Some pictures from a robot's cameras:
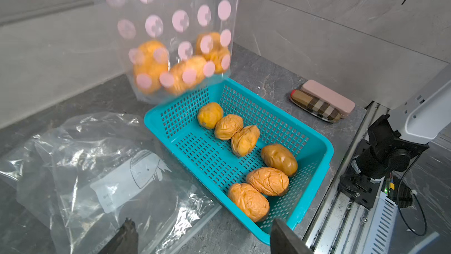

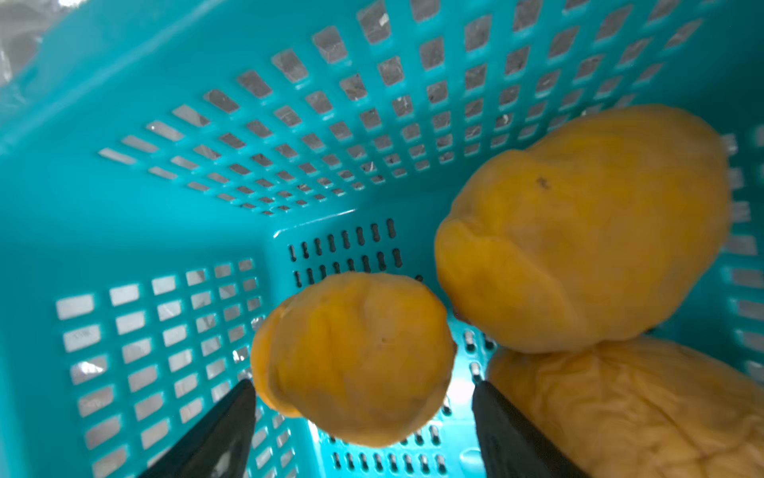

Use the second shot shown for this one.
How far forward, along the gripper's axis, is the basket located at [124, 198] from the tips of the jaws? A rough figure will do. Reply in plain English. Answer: Counting only the direction the gripper points, the basket located at [124, 198] is ahead of the jaw tips by 26 mm.
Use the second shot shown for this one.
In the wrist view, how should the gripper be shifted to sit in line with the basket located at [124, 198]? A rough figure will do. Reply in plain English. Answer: The alignment correction needed for the basket located at [124, 198] in the end effector's frame is 86 mm to the left and 58 mm up.
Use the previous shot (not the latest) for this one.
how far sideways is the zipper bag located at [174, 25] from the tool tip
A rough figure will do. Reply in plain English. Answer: The side-to-side move that centers the gripper on the zipper bag located at [174, 25] is 46 mm to the left.
